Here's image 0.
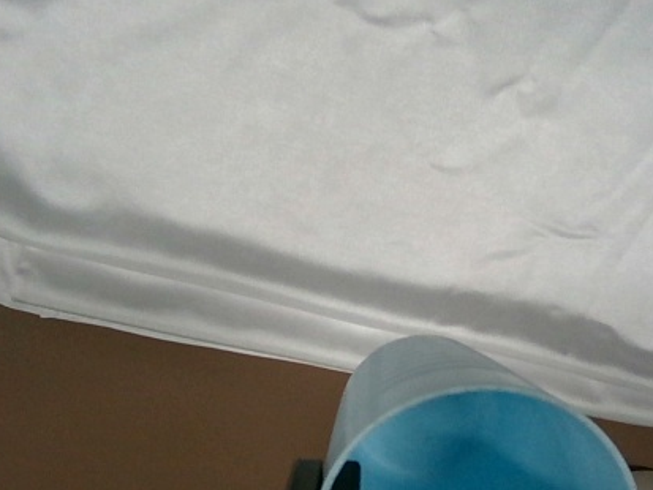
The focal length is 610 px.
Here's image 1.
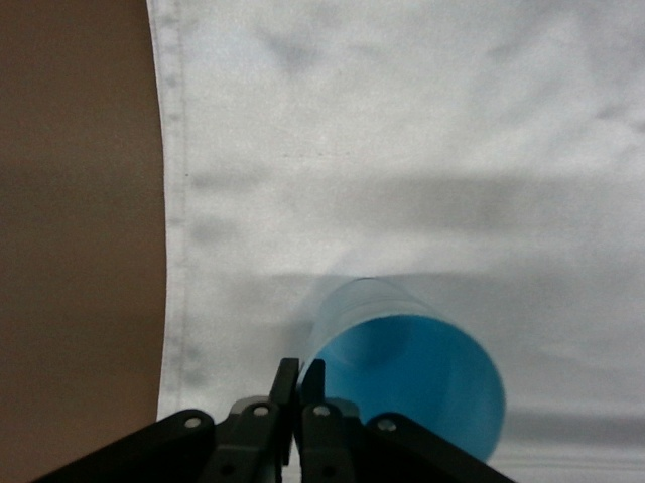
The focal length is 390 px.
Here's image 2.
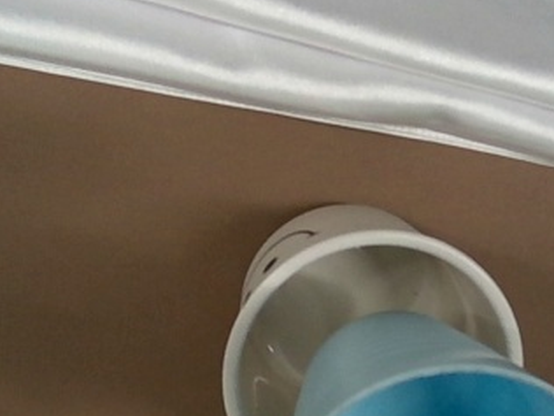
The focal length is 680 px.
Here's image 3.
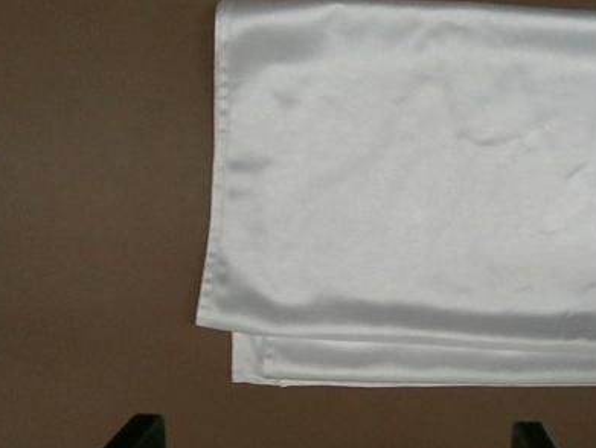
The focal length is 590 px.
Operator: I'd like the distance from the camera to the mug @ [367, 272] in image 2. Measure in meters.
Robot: 0.282 m
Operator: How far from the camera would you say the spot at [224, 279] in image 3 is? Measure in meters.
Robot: 0.560 m
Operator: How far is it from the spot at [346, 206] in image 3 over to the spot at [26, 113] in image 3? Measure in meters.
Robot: 0.311 m
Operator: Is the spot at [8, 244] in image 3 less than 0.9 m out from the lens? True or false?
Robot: true
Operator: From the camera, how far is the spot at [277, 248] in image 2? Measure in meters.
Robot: 0.245 m
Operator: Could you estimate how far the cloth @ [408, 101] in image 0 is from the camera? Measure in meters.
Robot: 0.401 m
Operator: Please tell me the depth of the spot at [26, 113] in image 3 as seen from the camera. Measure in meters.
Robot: 0.586 m
